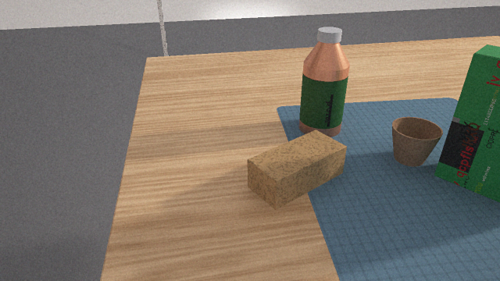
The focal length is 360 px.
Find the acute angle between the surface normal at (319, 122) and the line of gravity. 90 degrees
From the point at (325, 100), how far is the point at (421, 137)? 13.1 cm
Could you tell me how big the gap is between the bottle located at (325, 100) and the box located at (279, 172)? 4.6 cm
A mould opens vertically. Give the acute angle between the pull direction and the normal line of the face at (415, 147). 77 degrees
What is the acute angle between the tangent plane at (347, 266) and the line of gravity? 90 degrees
